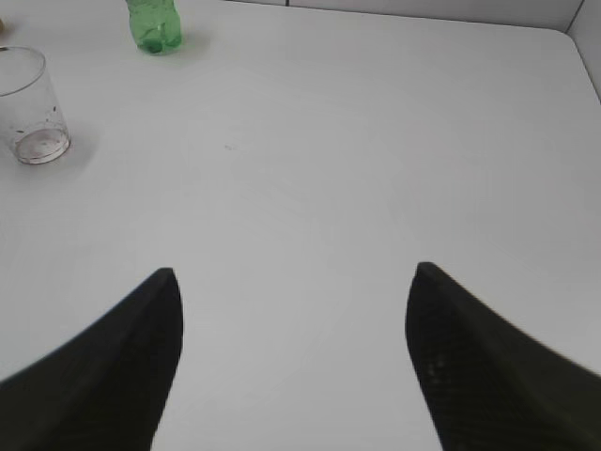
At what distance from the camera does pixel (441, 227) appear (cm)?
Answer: 40.6 centimeters.
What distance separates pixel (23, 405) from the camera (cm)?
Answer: 6.4 centimeters.
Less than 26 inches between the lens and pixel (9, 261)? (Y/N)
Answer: Y.
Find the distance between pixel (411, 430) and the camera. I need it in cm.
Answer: 30.1 centimeters.
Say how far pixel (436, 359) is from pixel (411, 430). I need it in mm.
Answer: 229 millimeters.
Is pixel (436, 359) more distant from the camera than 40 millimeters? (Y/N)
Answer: Y.
